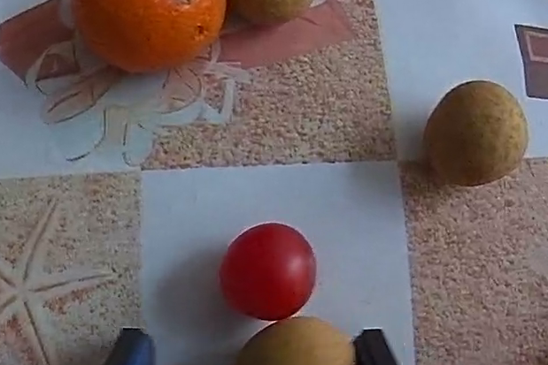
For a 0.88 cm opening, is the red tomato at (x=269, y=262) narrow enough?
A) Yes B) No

B) No

